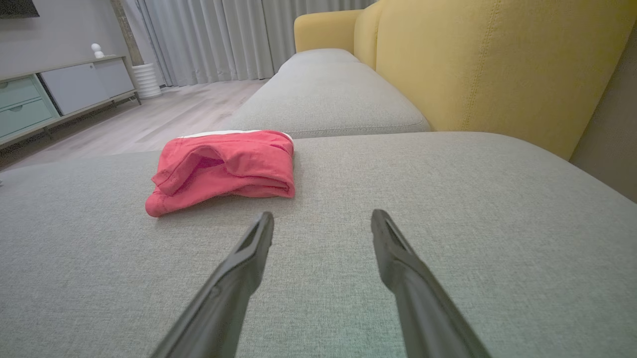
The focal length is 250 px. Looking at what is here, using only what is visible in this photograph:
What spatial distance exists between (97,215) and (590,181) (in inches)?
22.24

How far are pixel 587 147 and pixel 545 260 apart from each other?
568 mm

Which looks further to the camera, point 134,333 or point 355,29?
point 355,29

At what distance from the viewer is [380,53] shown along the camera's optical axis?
1277mm

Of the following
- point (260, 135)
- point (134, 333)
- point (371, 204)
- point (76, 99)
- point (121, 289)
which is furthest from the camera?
point (76, 99)

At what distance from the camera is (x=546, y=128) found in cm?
50.6

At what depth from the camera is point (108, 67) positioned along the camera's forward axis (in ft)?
7.171

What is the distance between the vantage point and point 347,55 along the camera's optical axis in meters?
1.734

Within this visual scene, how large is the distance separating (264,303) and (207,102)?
2694 mm

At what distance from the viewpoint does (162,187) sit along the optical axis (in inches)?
8.79

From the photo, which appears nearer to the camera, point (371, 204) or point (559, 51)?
point (371, 204)

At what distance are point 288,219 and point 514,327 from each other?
18.3 cm

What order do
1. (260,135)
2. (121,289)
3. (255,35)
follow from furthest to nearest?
(255,35) → (260,135) → (121,289)

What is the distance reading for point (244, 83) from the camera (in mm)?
3177

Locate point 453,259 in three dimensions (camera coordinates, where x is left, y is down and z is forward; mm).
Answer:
(-104, 47, 188)

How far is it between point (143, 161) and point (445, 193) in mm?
432

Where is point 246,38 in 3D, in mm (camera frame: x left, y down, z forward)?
(945, -2087, 3136)

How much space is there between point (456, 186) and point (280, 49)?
11.922ft

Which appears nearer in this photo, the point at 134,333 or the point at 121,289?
the point at 134,333

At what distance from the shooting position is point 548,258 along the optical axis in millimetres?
184

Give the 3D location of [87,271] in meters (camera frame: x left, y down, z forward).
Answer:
(0.194, 0.061, 0.198)

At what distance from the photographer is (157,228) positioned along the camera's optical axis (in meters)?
0.232

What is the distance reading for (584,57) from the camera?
424 mm
